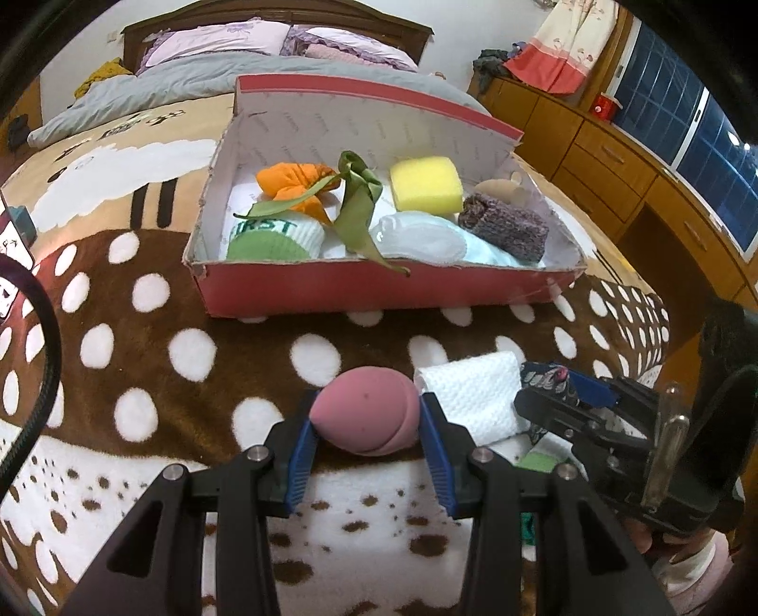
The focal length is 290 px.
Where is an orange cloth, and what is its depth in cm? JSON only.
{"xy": [296, 183], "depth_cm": 18.2}
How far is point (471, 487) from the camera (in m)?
0.067
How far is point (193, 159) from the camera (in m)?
0.234
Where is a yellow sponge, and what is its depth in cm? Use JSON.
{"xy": [427, 185], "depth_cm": 21.3}
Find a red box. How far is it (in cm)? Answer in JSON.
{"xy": [379, 289], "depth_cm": 15.3}
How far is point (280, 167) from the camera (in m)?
0.183
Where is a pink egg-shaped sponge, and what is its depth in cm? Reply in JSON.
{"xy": [367, 410], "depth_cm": 10.0}
